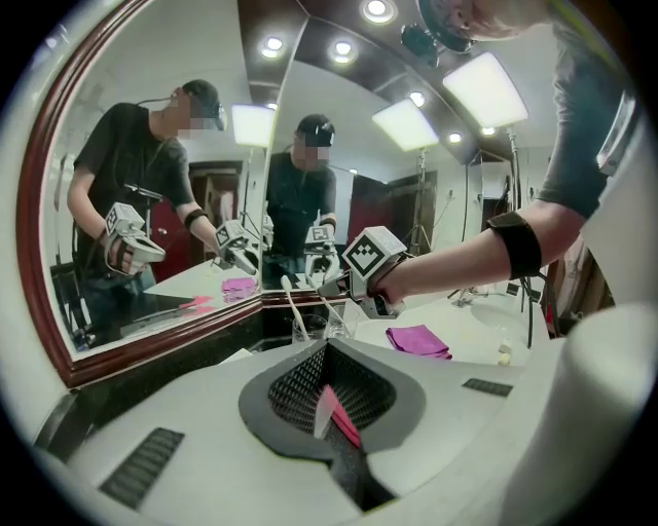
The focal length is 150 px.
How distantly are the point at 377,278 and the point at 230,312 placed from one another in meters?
0.286

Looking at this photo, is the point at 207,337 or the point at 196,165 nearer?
the point at 207,337

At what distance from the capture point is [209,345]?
0.220m

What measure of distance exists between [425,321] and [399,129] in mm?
1141

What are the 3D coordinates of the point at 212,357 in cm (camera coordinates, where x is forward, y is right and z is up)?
(22.3, -21.0, -18.3)

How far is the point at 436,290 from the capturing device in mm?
217

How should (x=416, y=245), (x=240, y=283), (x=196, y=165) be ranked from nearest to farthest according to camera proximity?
(x=240, y=283)
(x=416, y=245)
(x=196, y=165)

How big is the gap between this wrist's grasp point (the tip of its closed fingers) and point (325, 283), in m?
0.233

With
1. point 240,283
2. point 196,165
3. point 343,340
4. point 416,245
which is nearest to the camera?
point 343,340

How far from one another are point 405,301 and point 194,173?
2.603 m

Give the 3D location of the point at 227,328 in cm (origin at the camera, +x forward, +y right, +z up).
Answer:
(26.0, -19.0, -13.5)

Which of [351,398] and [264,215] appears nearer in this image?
[351,398]

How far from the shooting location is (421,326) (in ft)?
1.457

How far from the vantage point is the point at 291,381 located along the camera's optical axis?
64 mm

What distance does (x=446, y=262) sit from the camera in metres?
0.198

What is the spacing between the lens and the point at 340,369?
84mm

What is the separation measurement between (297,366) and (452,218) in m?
1.913

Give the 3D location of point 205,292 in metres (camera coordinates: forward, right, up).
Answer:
(0.569, -0.521, -0.143)

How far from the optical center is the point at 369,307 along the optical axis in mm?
280

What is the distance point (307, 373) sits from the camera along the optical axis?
7.7 centimetres

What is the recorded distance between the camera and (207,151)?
1.488 m

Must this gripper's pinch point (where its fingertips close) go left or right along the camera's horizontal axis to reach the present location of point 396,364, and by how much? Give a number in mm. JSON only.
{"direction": "right", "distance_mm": 27}

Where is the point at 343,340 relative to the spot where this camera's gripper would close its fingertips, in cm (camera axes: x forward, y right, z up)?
(-0.9, 0.5, -0.3)

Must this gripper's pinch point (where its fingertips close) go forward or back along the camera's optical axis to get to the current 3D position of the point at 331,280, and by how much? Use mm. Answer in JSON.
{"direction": "forward", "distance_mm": 214}

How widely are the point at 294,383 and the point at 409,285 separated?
0.232 metres

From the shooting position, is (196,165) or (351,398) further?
(196,165)

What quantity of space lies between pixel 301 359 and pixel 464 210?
1900mm
